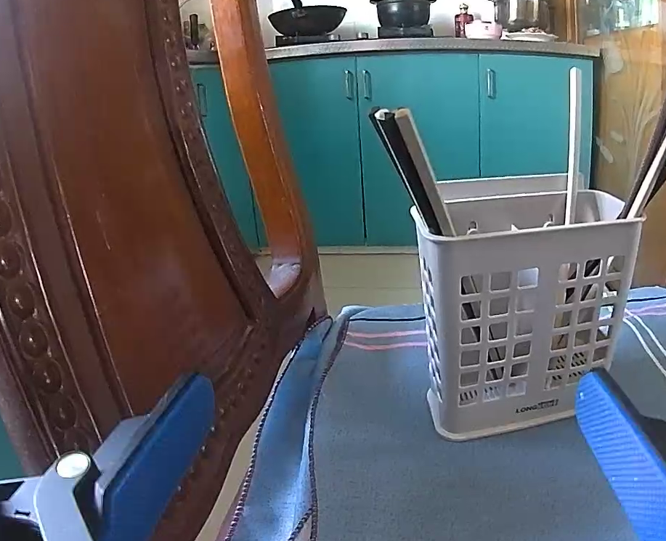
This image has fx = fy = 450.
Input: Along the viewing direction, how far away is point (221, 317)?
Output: 25.2 centimeters
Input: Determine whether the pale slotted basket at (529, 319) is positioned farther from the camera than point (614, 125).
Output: no
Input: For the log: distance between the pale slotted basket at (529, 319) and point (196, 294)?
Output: 19.5 centimeters
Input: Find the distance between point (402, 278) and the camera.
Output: 150.5 centimeters
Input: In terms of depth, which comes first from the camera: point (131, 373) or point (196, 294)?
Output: point (131, 373)
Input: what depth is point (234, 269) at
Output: 26.6 centimeters
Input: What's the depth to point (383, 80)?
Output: 141.1 centimeters
